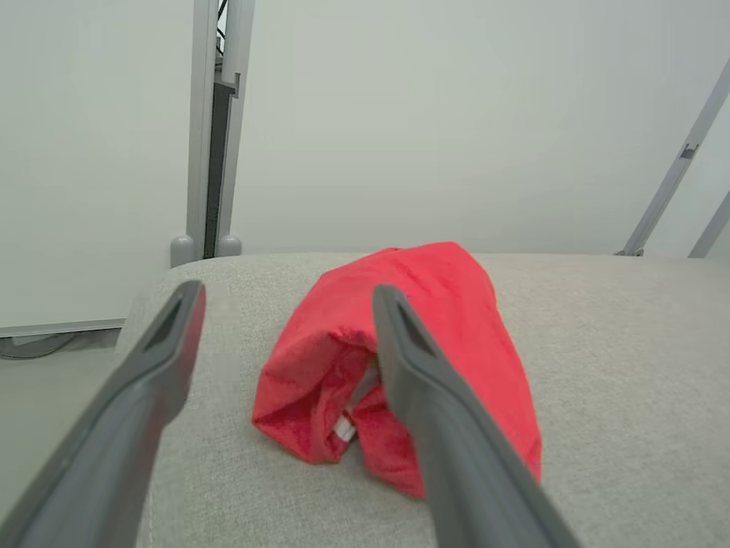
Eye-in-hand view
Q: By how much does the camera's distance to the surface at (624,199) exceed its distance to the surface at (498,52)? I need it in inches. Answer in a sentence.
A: Compared with the surface at (498,52), the surface at (624,199) is farther from the lens by 14.6 inches.
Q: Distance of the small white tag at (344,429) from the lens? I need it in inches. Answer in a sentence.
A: By my estimate, the small white tag at (344,429) is 9.4 inches from the camera.
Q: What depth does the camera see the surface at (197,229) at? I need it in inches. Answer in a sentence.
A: The photo places the surface at (197,229) at a depth of 26.5 inches.
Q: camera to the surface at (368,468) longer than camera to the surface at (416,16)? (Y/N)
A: N
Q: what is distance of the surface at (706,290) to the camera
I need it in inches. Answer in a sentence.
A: The distance from the camera to the surface at (706,290) is 23.8 inches.
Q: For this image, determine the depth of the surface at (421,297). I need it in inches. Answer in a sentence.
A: The surface at (421,297) appears at a camera distance of 9.5 inches.
